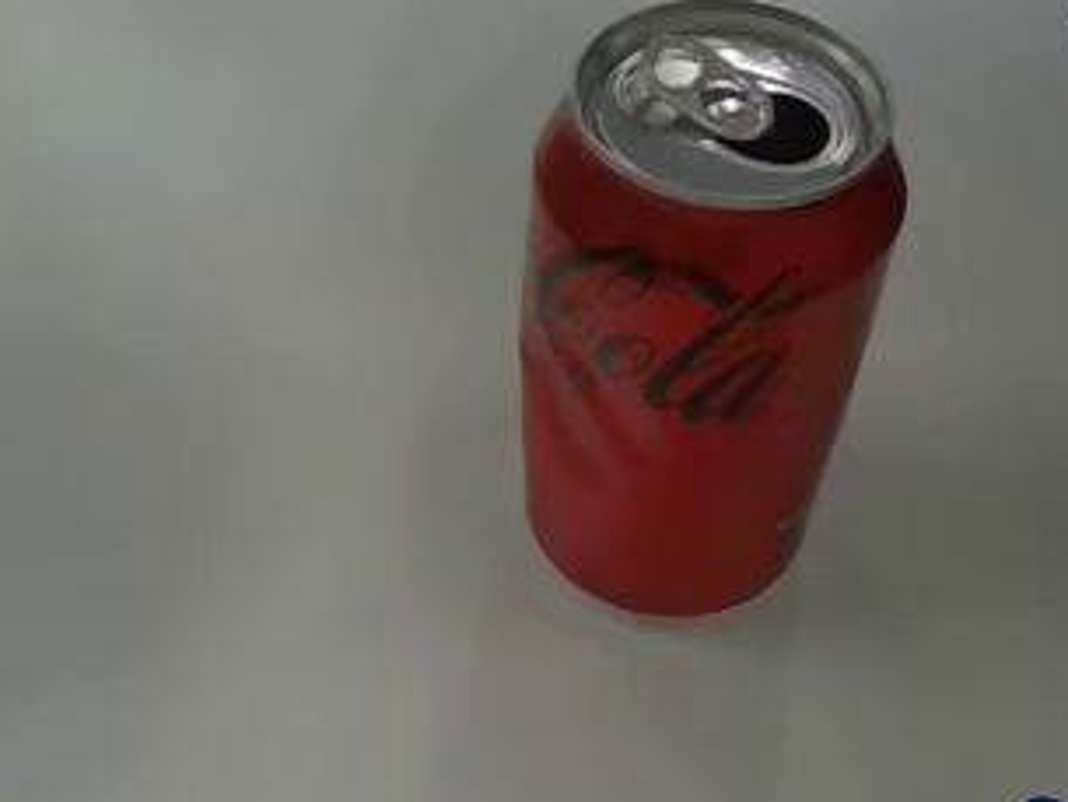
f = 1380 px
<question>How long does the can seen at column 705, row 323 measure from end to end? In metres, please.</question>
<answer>0.130 m</answer>
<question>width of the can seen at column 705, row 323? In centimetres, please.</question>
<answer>6.3 cm</answer>
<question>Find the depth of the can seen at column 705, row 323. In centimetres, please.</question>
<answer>23.0 cm</answer>
